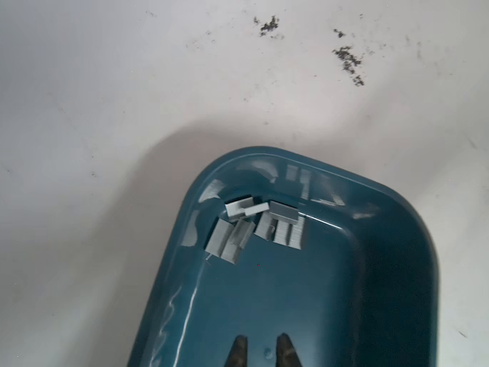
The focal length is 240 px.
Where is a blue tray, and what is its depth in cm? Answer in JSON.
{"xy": [349, 293], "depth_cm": 20.4}
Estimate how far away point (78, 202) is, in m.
0.180
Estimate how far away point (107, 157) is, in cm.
19.1
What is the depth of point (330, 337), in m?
0.194
